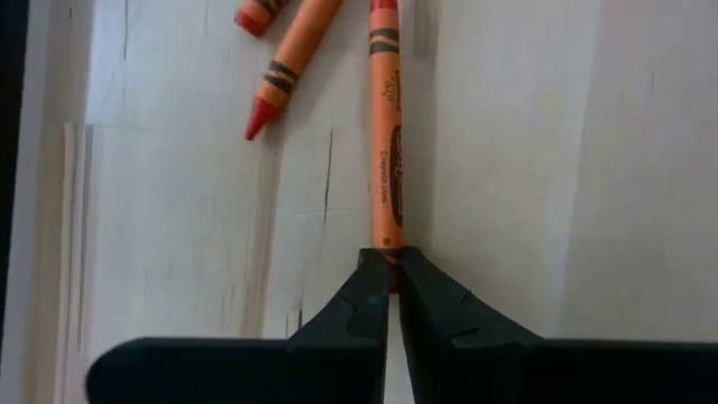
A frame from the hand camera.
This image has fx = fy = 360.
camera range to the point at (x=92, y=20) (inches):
4
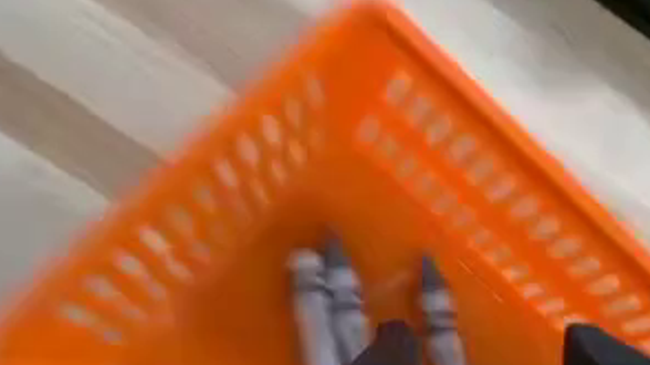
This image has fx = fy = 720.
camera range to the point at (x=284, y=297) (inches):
8
